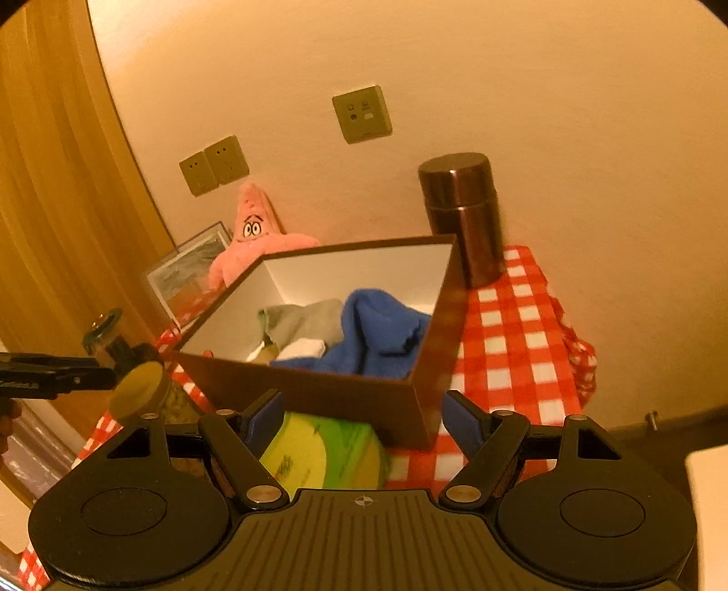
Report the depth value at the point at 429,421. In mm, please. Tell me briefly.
Along the camera's viewing axis, the point at 429,421 is 307 millimetres out.

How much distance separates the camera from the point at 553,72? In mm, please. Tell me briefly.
The camera sees the point at 553,72 at a depth of 378 millimetres.

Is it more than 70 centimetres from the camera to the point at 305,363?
no

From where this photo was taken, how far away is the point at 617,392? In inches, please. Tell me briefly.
From the viewpoint of this photo, the point at 617,392 is 29.3 inches away.

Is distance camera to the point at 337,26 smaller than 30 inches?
yes

